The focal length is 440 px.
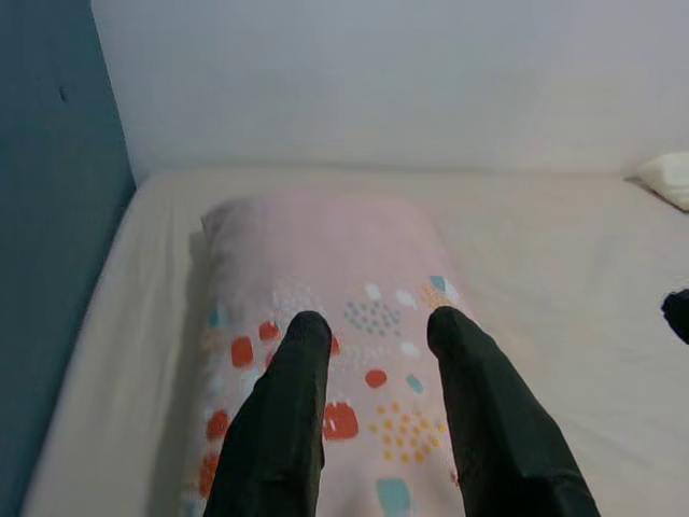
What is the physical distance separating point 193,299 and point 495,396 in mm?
646

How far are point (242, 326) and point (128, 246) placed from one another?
1.291 feet

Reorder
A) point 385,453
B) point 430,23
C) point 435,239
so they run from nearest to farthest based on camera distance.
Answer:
point 385,453 → point 435,239 → point 430,23

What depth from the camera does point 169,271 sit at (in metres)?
0.703

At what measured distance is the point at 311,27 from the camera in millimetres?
827

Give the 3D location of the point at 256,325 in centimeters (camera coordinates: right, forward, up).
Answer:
(-9.8, 45.7, -7.2)

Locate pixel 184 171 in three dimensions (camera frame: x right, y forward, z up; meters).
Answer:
(-0.349, 0.921, 0.178)

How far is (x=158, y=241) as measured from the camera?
29.62 inches

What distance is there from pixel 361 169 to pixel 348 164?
1.28 inches

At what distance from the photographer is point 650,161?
1138mm

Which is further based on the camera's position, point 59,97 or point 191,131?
point 191,131

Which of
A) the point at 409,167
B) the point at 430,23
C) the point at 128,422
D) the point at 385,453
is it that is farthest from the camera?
the point at 409,167

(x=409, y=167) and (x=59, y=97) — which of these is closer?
(x=59, y=97)

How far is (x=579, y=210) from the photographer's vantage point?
996mm

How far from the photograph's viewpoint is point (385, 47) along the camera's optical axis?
2.868ft

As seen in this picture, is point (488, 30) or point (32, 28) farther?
point (488, 30)

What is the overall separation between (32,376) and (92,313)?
15.3 centimetres

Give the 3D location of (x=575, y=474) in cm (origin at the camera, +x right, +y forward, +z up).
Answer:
(3.2, 6.2, -3.1)

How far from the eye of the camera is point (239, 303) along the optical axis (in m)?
0.491

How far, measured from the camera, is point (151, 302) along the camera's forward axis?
0.655m

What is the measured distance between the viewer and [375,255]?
54.5 centimetres

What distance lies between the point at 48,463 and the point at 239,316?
0.872 ft

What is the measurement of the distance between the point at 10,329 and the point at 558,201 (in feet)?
3.379
